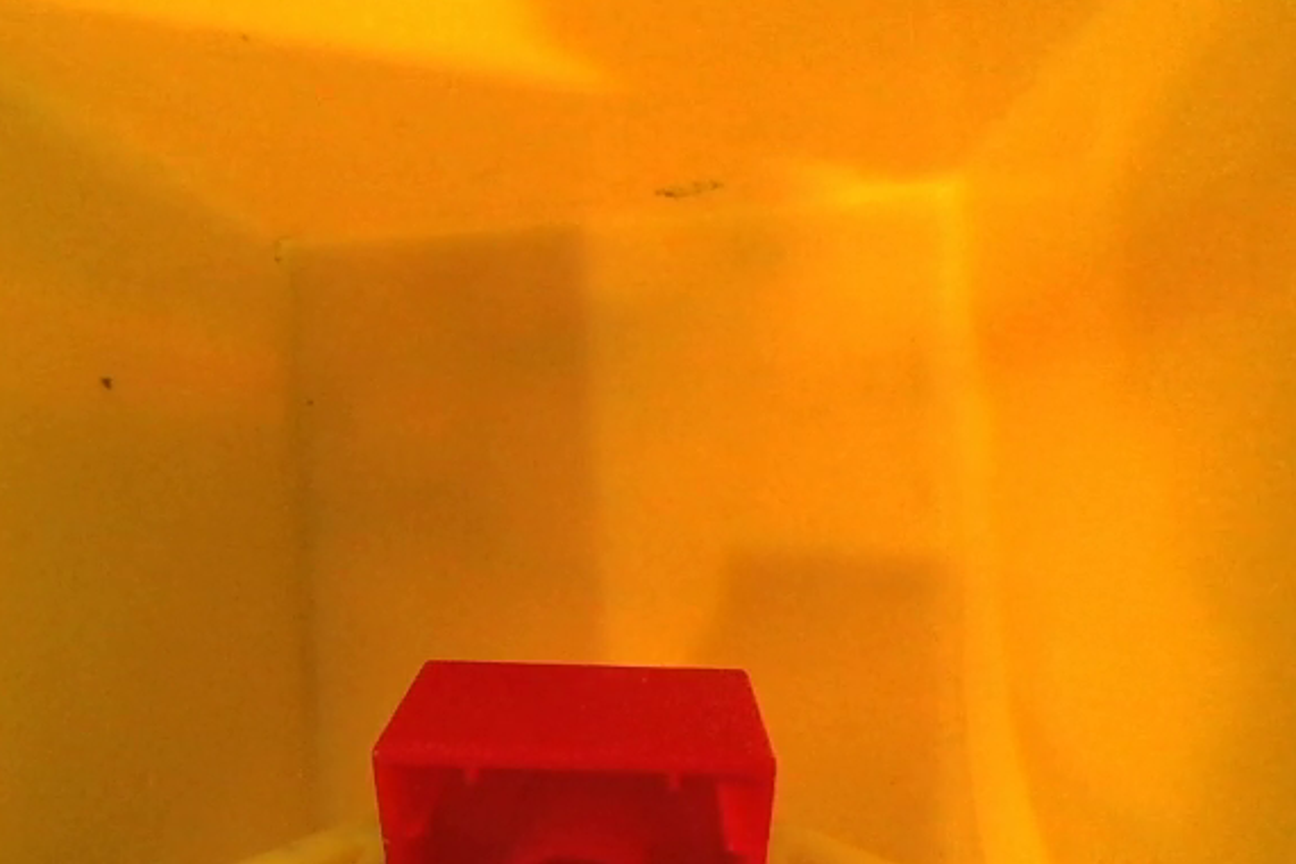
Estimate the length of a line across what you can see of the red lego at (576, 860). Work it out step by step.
True span: about 3.0 cm
Edges: (386, 860), (763, 860)
Span in the image = 763 - 386 = 377 px
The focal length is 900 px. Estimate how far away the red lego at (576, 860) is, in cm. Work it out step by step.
Depth = focal length * true span / span in the image = 900 * 3.0 / 377 = 7.2 cm
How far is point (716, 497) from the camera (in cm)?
13.1
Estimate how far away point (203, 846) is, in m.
0.109
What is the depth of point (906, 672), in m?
0.129
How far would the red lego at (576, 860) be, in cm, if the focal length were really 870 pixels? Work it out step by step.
Depth = focal length * true span / span in the image = 870 * 3.0 / 377 = 6.9 cm
